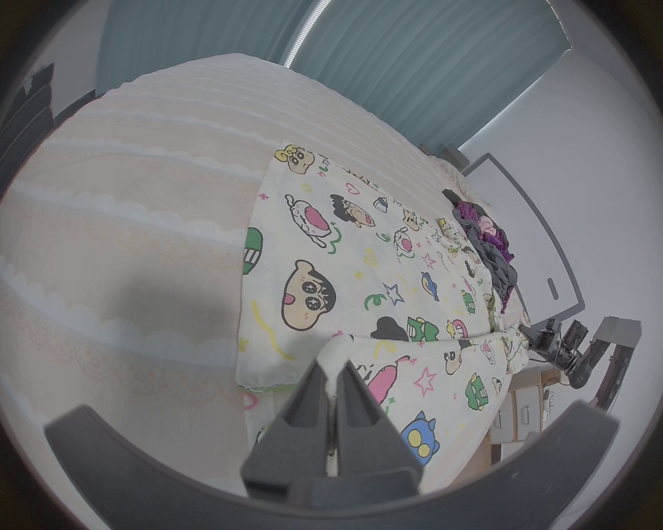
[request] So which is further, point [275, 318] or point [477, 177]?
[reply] Point [477, 177].
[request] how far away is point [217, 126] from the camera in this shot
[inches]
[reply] 6.3 inches.
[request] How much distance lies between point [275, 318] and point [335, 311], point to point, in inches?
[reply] 1.7 inches.
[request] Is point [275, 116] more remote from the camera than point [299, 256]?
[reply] Yes.
